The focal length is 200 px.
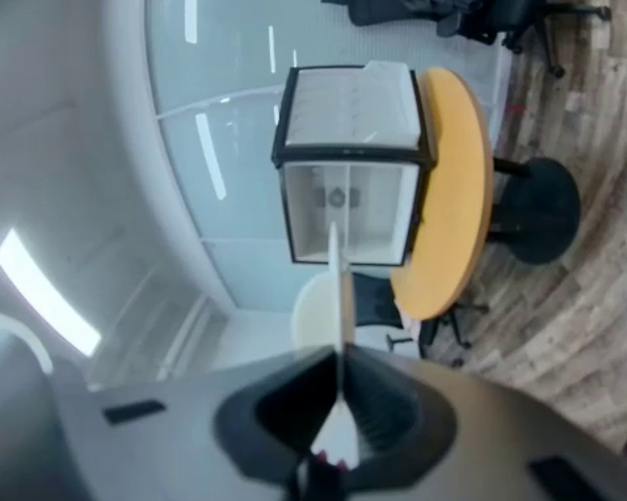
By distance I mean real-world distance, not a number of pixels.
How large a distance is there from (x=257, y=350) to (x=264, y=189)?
5.792ft

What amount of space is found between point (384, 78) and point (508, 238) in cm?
104.3

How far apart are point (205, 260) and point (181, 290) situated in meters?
0.92

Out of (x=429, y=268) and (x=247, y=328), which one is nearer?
(x=429, y=268)

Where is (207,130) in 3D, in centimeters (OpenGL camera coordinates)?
(-71.7, 78.8, -114.0)

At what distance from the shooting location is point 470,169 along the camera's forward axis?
315 millimetres

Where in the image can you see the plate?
[340, 287]

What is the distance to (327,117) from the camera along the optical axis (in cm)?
50.8

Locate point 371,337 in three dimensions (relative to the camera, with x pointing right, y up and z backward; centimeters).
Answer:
(61.6, -95.0, -196.6)

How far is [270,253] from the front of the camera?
68.22 inches

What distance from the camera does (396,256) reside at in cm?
72.4

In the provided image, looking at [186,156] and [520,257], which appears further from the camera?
[186,156]

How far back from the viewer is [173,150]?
1257mm

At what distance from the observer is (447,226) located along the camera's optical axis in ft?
1.38

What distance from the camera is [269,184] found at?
4.335 feet

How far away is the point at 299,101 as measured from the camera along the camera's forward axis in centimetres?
53.6

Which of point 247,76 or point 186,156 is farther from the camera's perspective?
point 186,156

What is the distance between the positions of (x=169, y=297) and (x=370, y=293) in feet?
8.45
